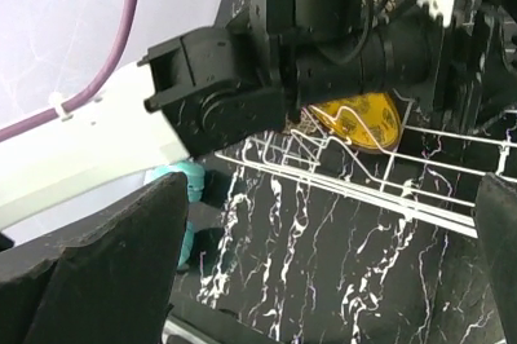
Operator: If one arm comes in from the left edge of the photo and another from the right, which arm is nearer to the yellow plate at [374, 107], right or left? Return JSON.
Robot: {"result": "right"}
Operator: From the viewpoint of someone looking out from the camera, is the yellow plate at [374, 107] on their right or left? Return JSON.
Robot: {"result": "right"}
